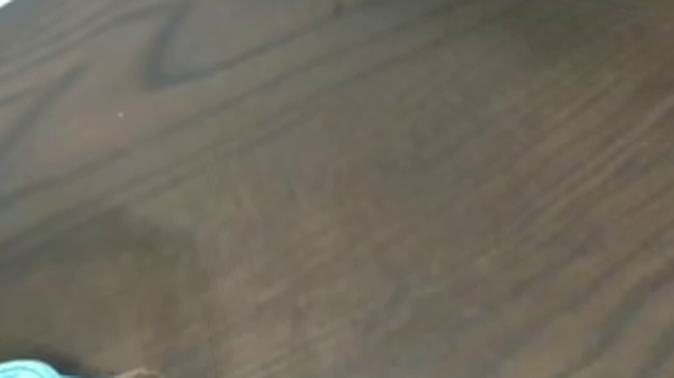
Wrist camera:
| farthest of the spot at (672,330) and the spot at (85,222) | The spot at (85,222) |
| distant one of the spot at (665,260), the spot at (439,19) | The spot at (439,19) |
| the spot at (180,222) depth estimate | 15.7 in |
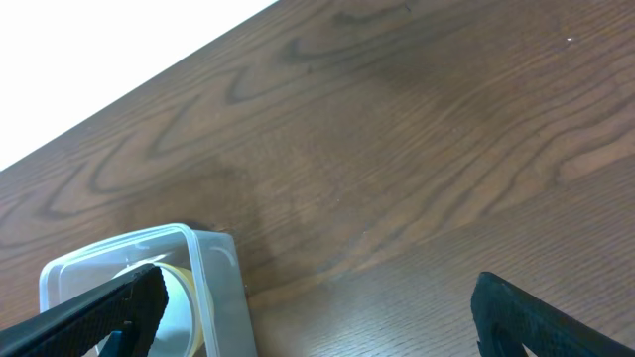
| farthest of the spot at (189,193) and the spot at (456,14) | The spot at (189,193) |
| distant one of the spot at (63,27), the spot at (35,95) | The spot at (35,95) |
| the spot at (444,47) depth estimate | 13.8 in |
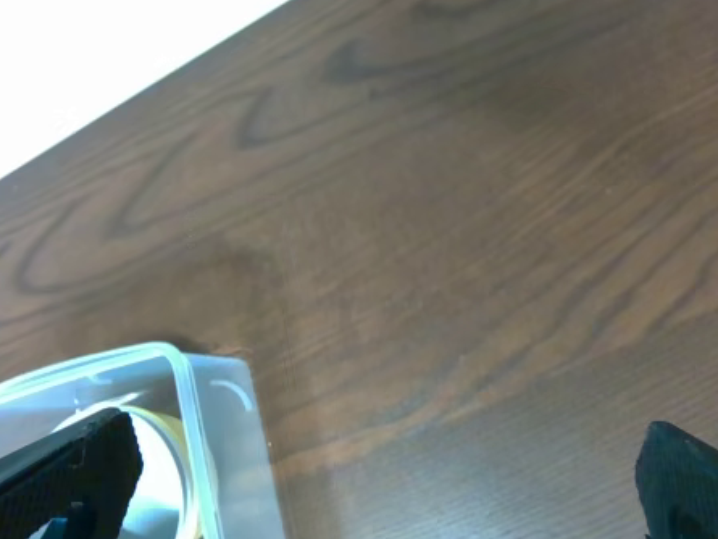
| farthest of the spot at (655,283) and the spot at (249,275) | The spot at (249,275) |
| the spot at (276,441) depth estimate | 14.7 in |
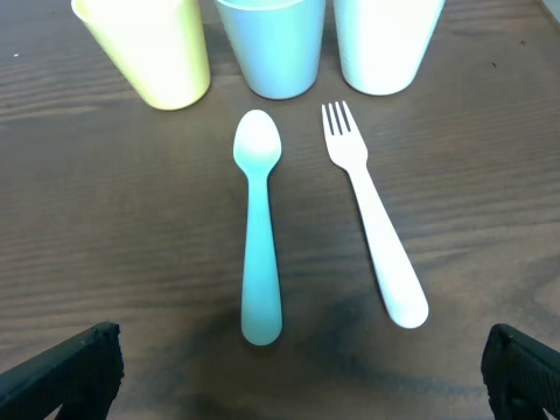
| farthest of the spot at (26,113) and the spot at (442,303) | The spot at (26,113) |
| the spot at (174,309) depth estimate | 8.7 in |
